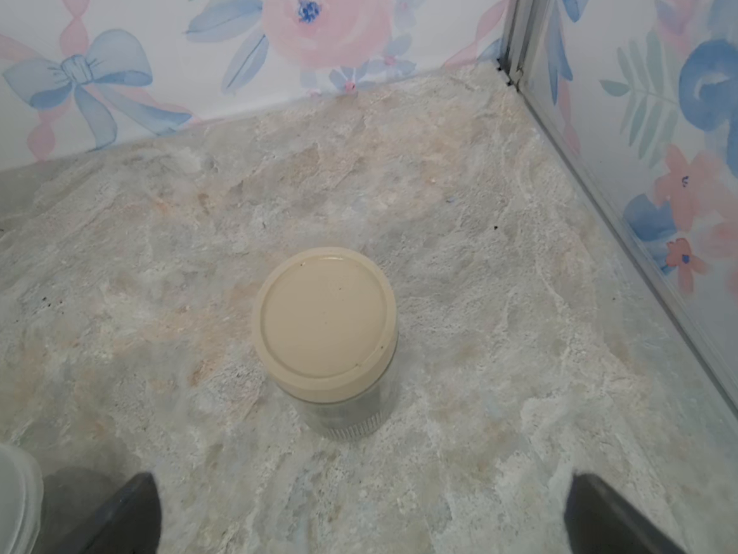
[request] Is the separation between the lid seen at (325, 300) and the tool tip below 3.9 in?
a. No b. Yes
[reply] a.
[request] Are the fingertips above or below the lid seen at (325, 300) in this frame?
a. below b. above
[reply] a.
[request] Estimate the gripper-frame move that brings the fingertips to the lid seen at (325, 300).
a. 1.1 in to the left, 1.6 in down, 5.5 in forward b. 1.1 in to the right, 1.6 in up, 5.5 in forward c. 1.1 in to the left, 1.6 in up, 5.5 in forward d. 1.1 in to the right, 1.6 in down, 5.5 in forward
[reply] a.
